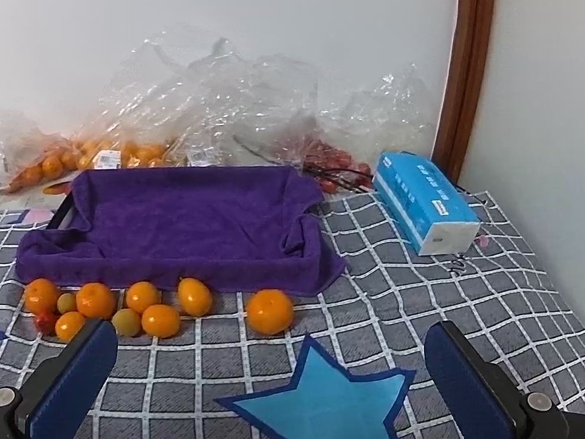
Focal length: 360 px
Input: how far away is the blue tissue pack from the camera in this shot
In m, please. Number only.
Output: 0.387
Input: how far away is the purple towel near [236, 230] from the large orange near [269, 312]
In m, please. Number only.
Output: 0.152
Input: Tell me the distance from the viewpoint to the blue star near [330, 418]. In m, please. Number only.
Output: 0.253
